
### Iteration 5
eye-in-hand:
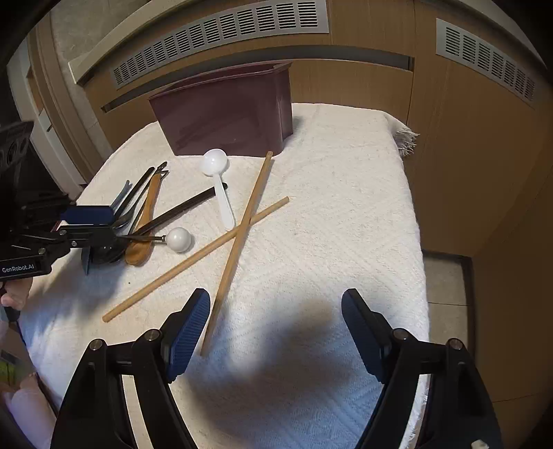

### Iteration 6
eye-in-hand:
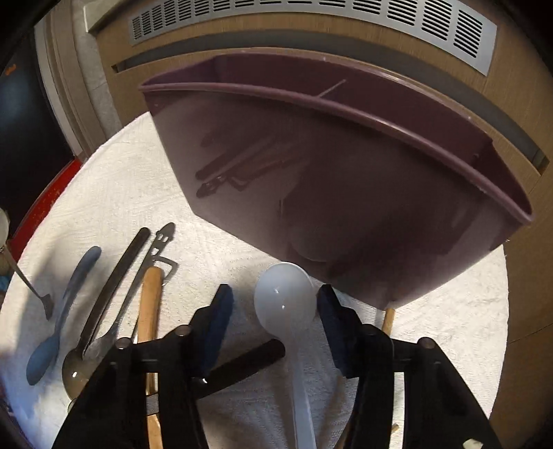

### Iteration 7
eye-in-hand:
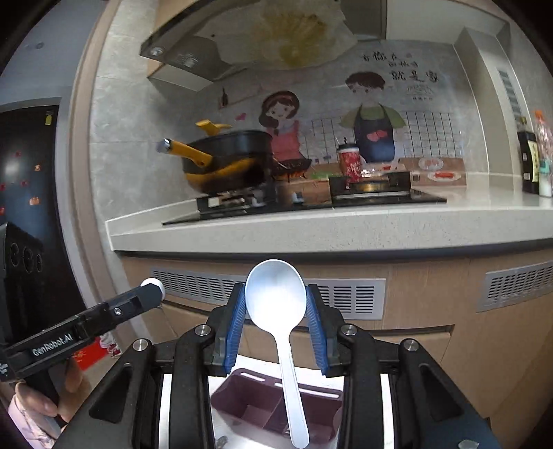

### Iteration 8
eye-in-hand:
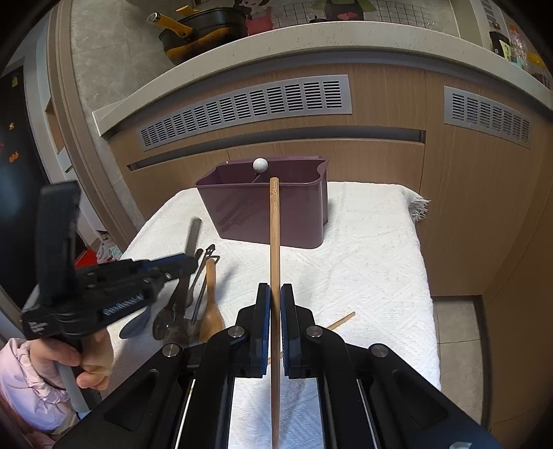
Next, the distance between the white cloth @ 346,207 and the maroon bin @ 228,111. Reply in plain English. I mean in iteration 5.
The vector from the white cloth @ 346,207 to the maroon bin @ 228,111 has a length of 16.0 centimeters.
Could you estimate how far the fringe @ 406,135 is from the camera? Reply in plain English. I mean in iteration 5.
Seen from the camera, the fringe @ 406,135 lies at a depth of 32.3 centimeters.
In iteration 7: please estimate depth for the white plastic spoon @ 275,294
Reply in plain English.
The white plastic spoon @ 275,294 has a depth from the camera of 13.1 centimeters.
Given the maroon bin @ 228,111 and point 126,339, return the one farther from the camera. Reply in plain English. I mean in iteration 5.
For the maroon bin @ 228,111 versus point 126,339, the deeper object is the maroon bin @ 228,111.
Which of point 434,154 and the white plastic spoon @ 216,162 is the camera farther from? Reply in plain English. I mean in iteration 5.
Between point 434,154 and the white plastic spoon @ 216,162, the one lying at greater depth is point 434,154.
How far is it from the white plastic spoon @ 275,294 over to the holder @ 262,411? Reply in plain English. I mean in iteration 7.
As the crow flies, the white plastic spoon @ 275,294 to the holder @ 262,411 is 31.9 centimeters.
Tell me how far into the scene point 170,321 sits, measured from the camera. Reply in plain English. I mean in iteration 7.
The range from the camera to point 170,321 is 56.8 centimeters.
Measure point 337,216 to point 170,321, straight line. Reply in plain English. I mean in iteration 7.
Taking depth into account, point 337,216 and point 170,321 are 58.3 centimeters apart.
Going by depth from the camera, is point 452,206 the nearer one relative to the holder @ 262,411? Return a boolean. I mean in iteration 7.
True
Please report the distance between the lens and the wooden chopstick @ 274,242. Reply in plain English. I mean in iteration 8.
The camera is separated from the wooden chopstick @ 274,242 by 13.0 centimeters.
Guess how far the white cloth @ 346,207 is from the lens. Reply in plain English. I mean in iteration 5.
The camera depth at the white cloth @ 346,207 is 17.6 centimeters.
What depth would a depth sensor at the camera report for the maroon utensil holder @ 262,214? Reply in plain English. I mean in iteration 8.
From the lens, the maroon utensil holder @ 262,214 is about 28.3 centimeters away.
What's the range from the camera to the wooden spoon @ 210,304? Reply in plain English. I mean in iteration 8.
The camera is separated from the wooden spoon @ 210,304 by 24.3 centimeters.
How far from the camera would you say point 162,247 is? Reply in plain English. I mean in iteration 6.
The camera is separated from point 162,247 by 14.0 centimeters.
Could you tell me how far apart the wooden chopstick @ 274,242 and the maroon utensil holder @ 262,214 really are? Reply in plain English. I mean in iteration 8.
The distance of the wooden chopstick @ 274,242 from the maroon utensil holder @ 262,214 is about 15.7 centimeters.
